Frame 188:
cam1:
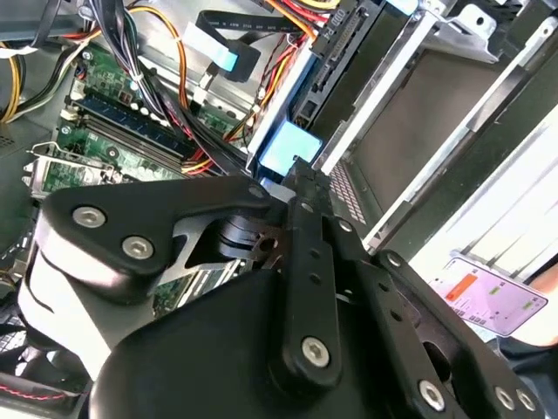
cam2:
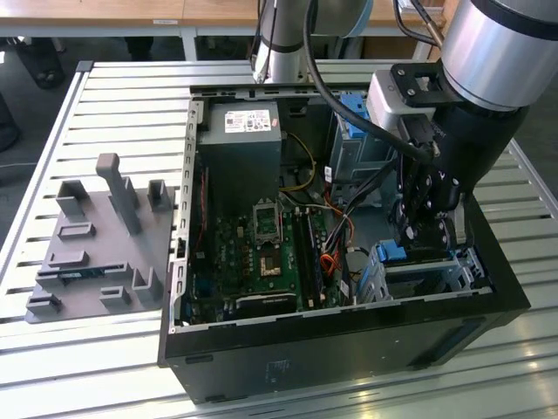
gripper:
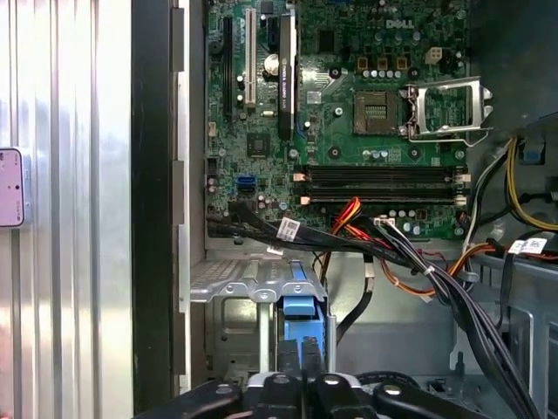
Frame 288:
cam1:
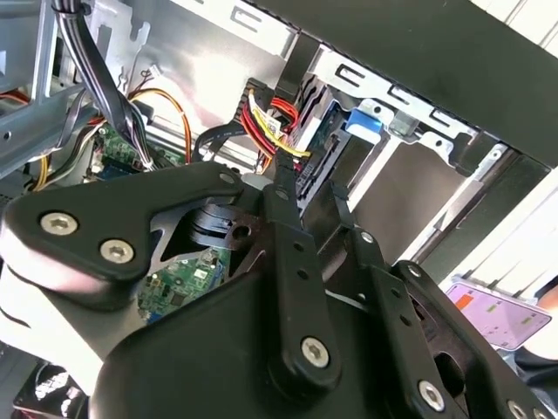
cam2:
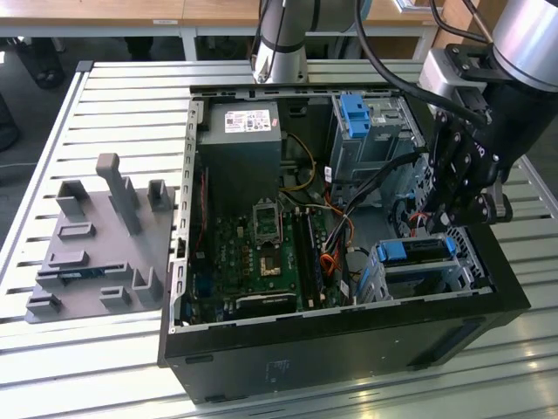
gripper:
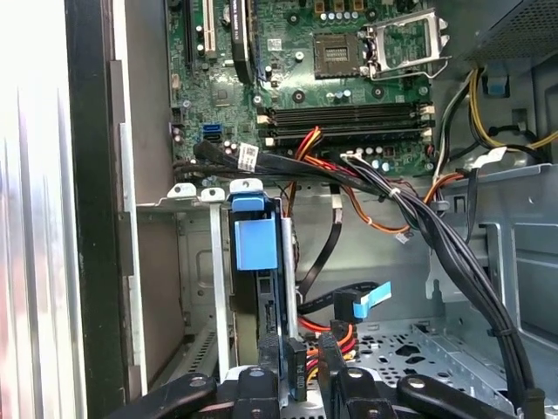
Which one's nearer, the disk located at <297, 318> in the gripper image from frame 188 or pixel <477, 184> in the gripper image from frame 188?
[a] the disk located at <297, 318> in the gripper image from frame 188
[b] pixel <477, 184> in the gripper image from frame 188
a
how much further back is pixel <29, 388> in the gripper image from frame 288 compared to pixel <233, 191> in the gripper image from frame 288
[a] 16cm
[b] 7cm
a
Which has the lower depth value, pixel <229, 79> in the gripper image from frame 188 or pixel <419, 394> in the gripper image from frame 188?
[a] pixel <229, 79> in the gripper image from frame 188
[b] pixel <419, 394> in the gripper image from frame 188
b
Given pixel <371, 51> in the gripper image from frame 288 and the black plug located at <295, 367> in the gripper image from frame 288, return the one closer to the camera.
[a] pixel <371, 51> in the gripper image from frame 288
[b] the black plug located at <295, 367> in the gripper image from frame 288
b
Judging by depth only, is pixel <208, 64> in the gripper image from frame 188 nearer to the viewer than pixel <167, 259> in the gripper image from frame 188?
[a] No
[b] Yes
a
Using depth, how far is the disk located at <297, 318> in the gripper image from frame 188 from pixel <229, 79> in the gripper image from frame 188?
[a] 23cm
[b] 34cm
a
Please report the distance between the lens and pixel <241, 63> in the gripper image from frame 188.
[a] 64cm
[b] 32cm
b
